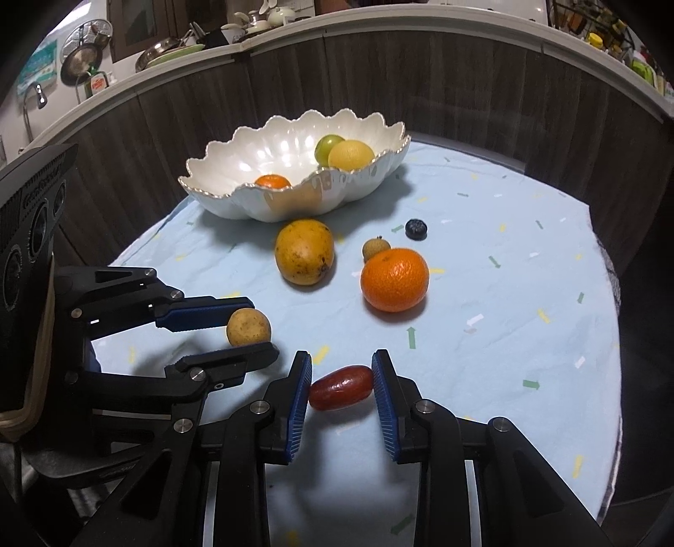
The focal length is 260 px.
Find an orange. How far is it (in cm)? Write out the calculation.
Pixel: (394, 278)
Edge pixels: (360, 280), (428, 280)
Size in pixels = 428 − 360 = 68 px
True size ≈ 4.4 cm
Distance = focal length × true size ÷ size in pixels = 260 × 4.4 ÷ 68 = 16.8 cm
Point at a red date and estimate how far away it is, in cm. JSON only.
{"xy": [345, 386], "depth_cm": 11.4}
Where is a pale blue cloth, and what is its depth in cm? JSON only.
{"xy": [342, 492], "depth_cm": 10.5}
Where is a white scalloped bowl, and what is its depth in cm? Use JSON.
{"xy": [221, 181], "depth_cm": 31.0}
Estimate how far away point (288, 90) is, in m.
0.690
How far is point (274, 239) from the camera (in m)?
0.249
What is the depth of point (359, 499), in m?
0.102
